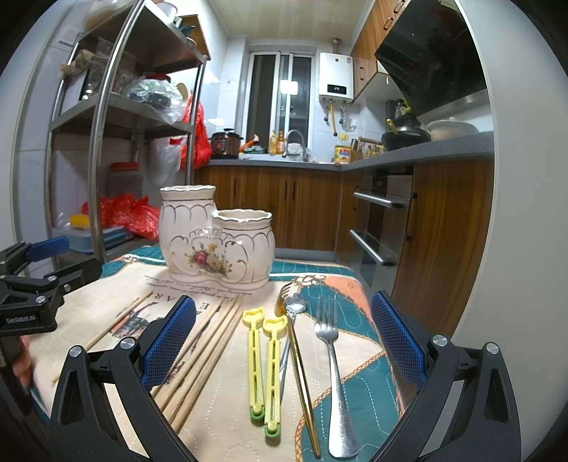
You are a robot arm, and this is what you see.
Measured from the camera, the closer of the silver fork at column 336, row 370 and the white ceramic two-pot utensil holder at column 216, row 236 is the silver fork.
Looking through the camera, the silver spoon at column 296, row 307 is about 24.9 centimetres away.
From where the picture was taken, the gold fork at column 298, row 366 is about 15.5 centimetres away.
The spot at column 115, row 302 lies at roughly 20.3 centimetres from the camera.
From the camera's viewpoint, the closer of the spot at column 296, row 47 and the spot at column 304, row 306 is the spot at column 304, row 306.
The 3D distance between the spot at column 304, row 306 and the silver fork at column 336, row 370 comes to 10.4 centimetres.
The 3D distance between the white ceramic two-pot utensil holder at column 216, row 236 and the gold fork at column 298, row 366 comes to 18.4 centimetres.
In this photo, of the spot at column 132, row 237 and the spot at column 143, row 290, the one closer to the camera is the spot at column 143, row 290.
